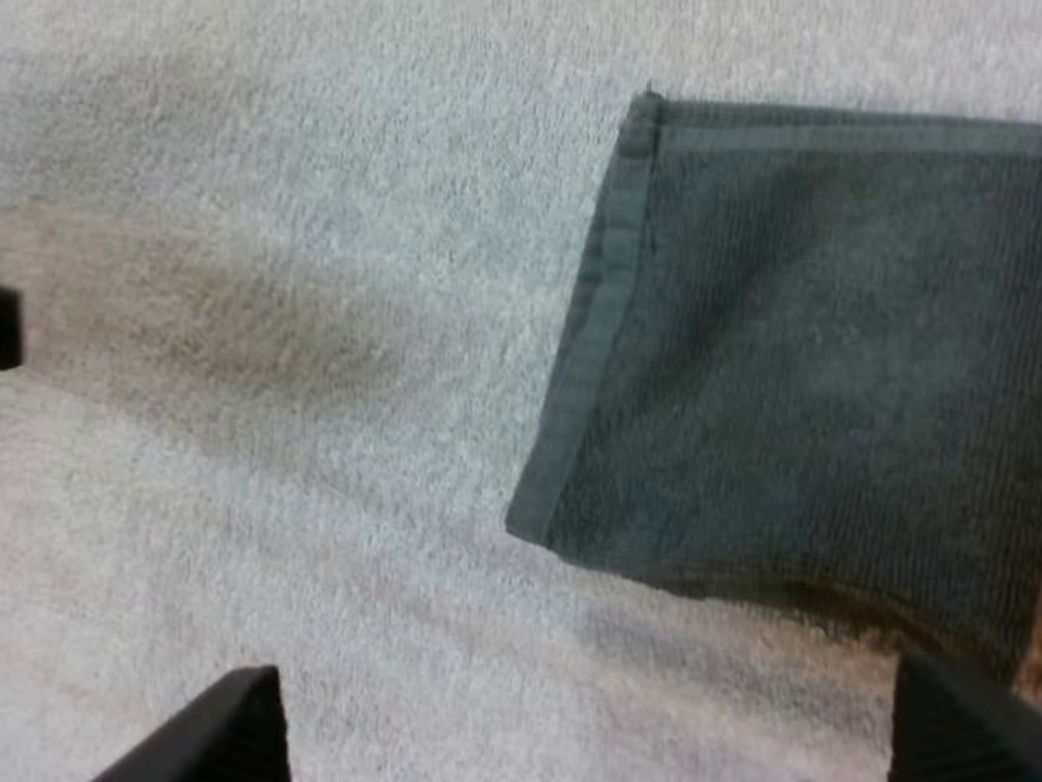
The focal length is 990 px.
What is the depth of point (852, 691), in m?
0.30
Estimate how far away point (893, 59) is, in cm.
30.9
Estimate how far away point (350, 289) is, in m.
0.38
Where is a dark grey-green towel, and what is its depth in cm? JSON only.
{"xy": [793, 403], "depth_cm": 30.1}
